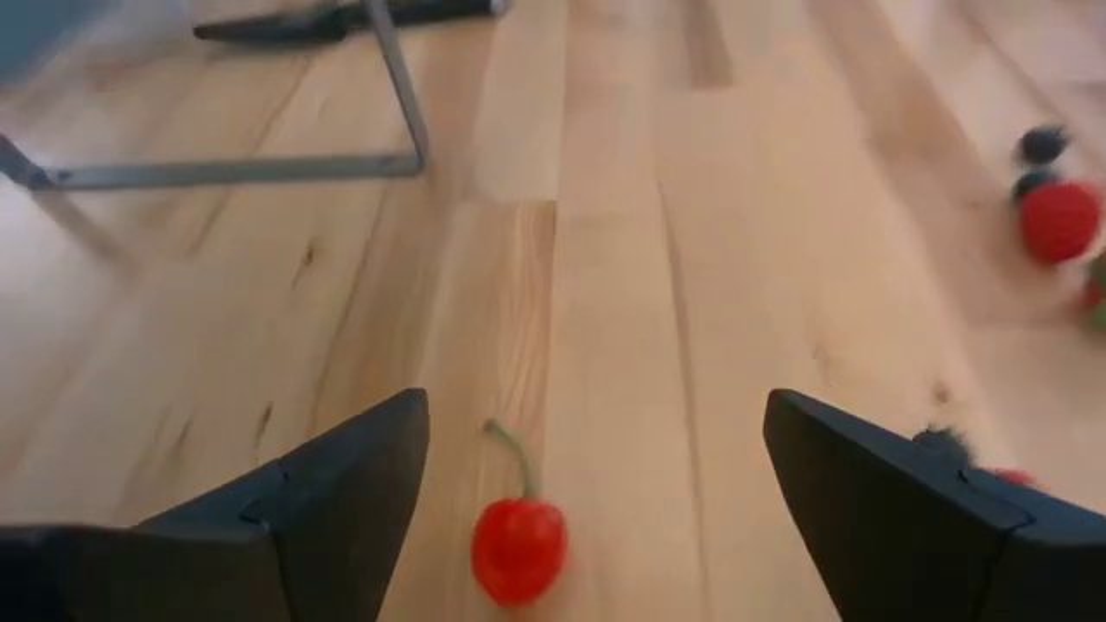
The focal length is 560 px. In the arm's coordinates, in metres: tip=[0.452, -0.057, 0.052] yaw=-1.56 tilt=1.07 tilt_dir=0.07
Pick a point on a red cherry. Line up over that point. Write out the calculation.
Red cherry: pixel (517, 552)
Where the gripper would land: (617, 527)
Gap right in the picture ≈ -0.025 m
Gap up in the picture ≈ -0.010 m
Picture right, in the arm's axes = (cos(yaw), sin(yaw)) = (cos(-1.56), sin(-1.56)) = (0.011, -1.000)
Picture up, in the arm's axes = (-sin(yaw), cos(yaw)) = (1.000, 0.011)
Move = gap right × picture right + gap up × picture up = -0.025 × (0.011, -1.000) + (-0.010) × (1.000, 0.011) = (-0.010, 0.025) m
Goal = tip + move = (0.452, -0.057) + (-0.010, 0.025) = (0.442, -0.032) m
Distance to move = √((-0.010)² + 0.025²) = 0.027 m
Already lined up (within 0.02 m)? 0.027 ≥ 0.02, so no
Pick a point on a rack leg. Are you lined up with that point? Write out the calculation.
Rack leg: pixel (403, 88)
Where the gripper would land: (617, 527)
Gap right in the picture ≈ -0.085 m
Gap up in the picture ≈ 0.195 m
Picture right, in the arm's axes = (cos(yaw), sin(yaw)) = (cos(-1.56), sin(-1.56)) = (0.011, -1.000)
Picture up, in the arm's axes = (-sin(yaw), cos(yaw)) = (1.000, 0.011)
Move = gap right × picture right + gap up × picture up = -0.085 × (0.011, -1.000) + 0.195 × (1.000, 0.011) = (0.194, 0.087) m
Goal = tip + move = (0.452, -0.057) + (0.194, 0.087) = (0.646, 0.030) m
Distance to move = √(0.194² + 0.087²) = 0.213 m
Lined up (within 0.02 m)? 0.213 ≥ 0.02, so no
